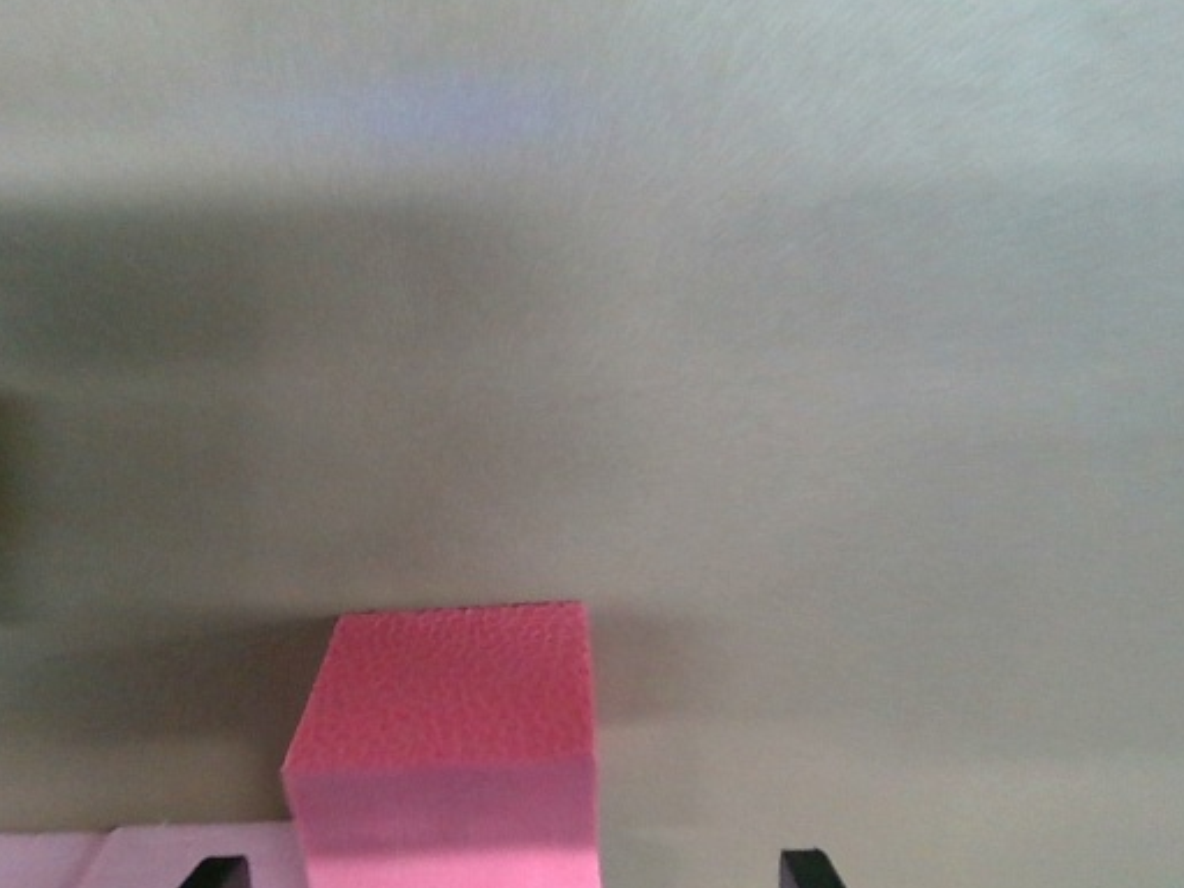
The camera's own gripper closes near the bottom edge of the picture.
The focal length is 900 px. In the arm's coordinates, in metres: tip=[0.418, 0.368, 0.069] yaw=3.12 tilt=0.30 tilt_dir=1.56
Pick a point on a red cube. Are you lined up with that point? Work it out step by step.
Red cube: pixel (452, 819)
Where the gripper would land: (520, 832)
Error right in the image ≈ -0.013 m
Error up in the image ≈ 0.004 m
Image right, in the arm's axes = (cos(yaw), sin(yaw)) = (cos(3.12), sin(3.12)) = (-1.000, 0.022)
Image up, in the arm's axes = (-sin(yaw), cos(yaw)) = (-0.022, -1.000)
Move = error right · image right + error up · image up = -0.013 · (-1.000, 0.022) + 0.004 · (-0.022, -1.000) = (0.013, -0.004) m
Goal = tip + move = (0.418, 0.368) + (0.013, -0.004) = (0.431, 0.364) m
Distance to move = √(0.013² + (-0.004)²) = 0.014 m
Lined up (within 0.02 m)? 0.014 < 0.02, so yes
